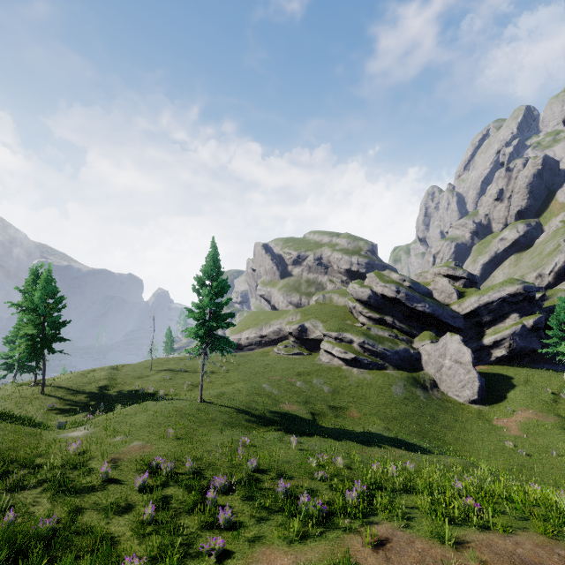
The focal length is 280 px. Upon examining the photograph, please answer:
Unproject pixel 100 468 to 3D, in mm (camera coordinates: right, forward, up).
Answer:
(-9327, 14453, -9507)

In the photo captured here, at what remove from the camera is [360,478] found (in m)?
14.9

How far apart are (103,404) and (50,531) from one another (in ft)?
62.7

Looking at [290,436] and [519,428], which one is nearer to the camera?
[290,436]

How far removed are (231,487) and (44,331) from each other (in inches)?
1082

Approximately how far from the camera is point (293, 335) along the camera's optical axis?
5378cm

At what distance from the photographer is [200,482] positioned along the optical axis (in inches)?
542

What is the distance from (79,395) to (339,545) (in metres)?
31.3

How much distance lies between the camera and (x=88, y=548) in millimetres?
10000

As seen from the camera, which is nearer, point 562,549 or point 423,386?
point 562,549

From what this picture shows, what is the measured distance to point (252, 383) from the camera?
34.5 metres

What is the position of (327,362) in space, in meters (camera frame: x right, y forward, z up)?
(7.24, 44.97, -12.72)

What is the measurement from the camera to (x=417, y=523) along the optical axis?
10.5 meters

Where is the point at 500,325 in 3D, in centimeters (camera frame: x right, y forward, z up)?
(3413, 4431, -672)

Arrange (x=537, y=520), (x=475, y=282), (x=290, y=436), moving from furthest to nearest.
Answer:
(x=475, y=282) > (x=290, y=436) > (x=537, y=520)

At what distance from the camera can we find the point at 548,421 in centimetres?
3062

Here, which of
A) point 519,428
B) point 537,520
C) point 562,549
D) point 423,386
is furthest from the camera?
point 423,386

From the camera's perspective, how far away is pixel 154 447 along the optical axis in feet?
55.4

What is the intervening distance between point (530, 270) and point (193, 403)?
68392mm

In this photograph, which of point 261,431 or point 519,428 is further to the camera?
point 519,428

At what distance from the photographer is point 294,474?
15305 millimetres

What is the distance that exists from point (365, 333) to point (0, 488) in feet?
136

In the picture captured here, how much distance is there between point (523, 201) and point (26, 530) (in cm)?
10633
